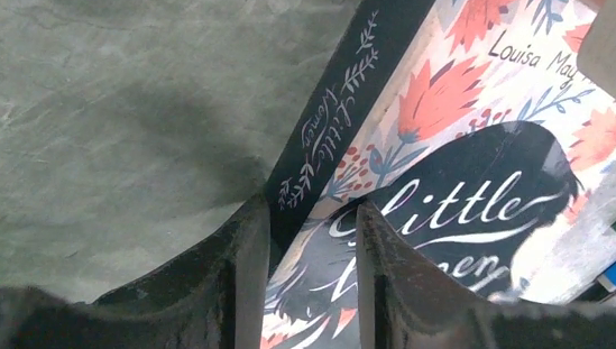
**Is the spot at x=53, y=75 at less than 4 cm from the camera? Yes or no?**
No

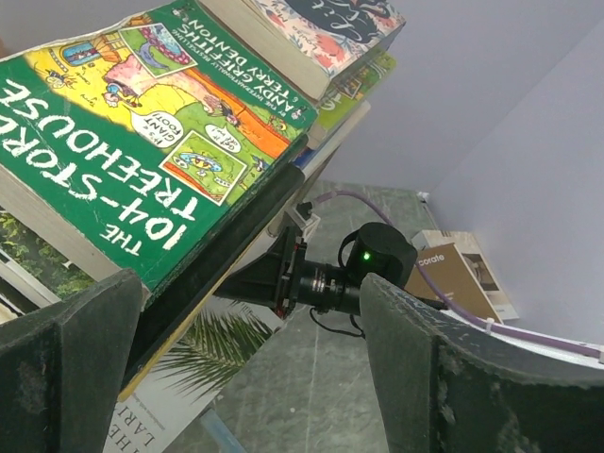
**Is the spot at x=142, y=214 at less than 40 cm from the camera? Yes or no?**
Yes

